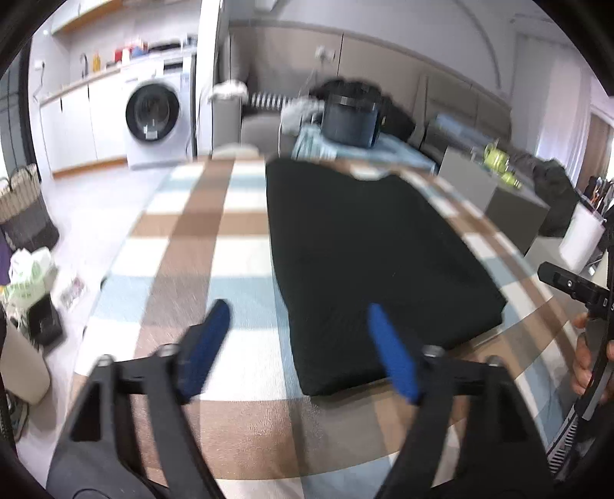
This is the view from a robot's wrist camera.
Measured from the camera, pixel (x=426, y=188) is 50.5 centimeters away.
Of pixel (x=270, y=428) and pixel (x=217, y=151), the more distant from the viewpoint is pixel (x=217, y=151).
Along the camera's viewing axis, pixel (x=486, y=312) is 19.8 centimeters out.
